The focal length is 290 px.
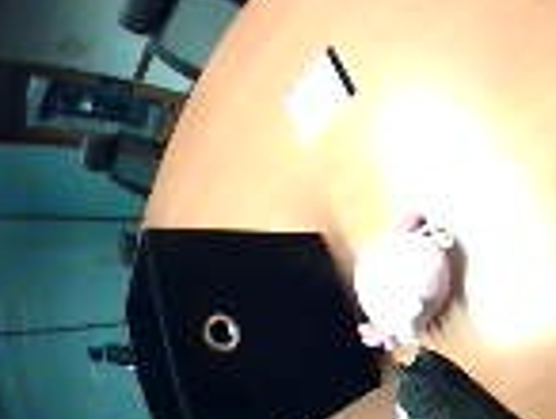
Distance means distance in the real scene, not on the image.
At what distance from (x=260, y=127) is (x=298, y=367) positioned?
1.826ft

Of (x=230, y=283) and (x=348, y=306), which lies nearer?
(x=230, y=283)

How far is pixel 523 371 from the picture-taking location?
0.20 metres

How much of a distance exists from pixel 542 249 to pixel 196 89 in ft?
4.34

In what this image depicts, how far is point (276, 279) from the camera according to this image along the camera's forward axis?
38.8cm

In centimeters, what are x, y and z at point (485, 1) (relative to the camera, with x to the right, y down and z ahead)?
(25.6, -31.5, 28.6)

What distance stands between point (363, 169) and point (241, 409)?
36.4cm

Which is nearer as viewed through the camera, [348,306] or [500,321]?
[500,321]

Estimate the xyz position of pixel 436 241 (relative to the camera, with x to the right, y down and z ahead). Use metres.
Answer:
(0.173, 0.034, 0.283)

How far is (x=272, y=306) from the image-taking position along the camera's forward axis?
36.0 cm

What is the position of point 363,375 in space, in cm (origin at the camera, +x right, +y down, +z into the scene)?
(10.9, 23.9, 35.9)

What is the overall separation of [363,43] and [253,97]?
1.218 feet

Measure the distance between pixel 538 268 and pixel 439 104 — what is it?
0.824 ft

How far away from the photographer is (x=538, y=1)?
22.1cm

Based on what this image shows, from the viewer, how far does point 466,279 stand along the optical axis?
0.923 feet

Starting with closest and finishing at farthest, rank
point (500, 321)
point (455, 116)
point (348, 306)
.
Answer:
point (500, 321) < point (455, 116) < point (348, 306)

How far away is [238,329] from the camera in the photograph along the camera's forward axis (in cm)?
31.9

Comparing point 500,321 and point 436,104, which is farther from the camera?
point 436,104

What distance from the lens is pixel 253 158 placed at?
729 mm

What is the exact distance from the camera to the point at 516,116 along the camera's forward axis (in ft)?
0.82

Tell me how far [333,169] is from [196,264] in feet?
0.90

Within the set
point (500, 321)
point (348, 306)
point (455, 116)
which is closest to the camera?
point (500, 321)

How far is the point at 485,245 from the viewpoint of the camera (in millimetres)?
267
